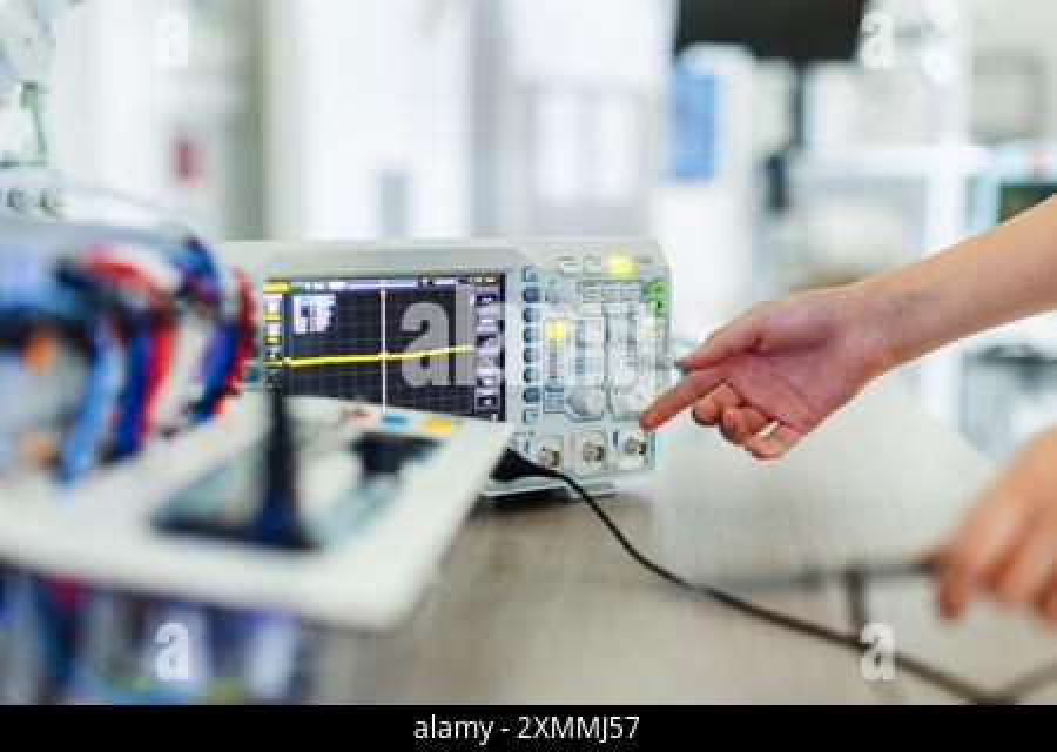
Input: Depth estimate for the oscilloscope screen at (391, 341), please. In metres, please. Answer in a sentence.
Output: It's about 1.18 m away.
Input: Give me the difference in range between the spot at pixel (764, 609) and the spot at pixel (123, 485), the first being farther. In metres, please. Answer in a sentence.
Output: The spot at pixel (764, 609) is farther by 0.18 m.
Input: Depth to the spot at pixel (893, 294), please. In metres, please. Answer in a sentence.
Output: The depth is 1.30 m.
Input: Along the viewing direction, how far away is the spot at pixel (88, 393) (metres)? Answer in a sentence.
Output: I'd say 0.85 m.
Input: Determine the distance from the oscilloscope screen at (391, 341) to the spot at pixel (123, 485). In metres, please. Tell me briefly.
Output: About 0.33 m.
